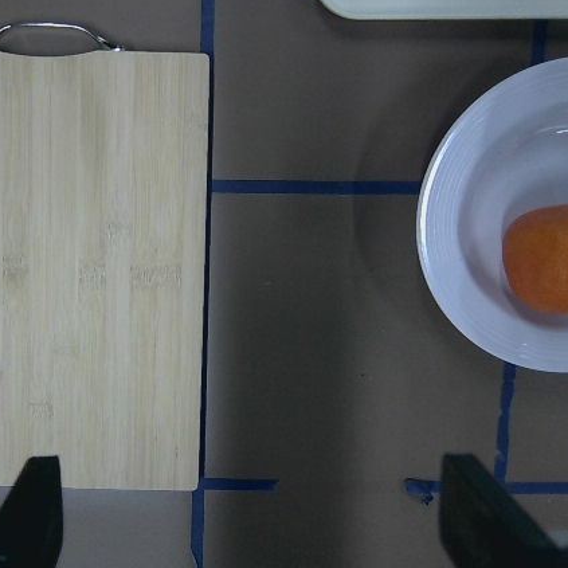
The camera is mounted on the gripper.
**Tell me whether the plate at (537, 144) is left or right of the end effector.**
right

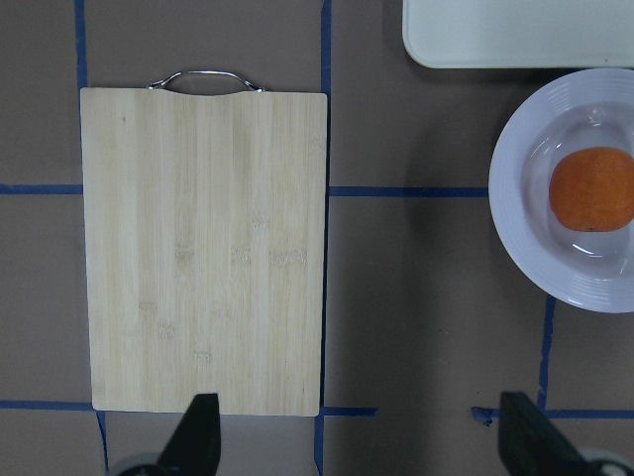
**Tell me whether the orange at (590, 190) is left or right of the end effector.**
right

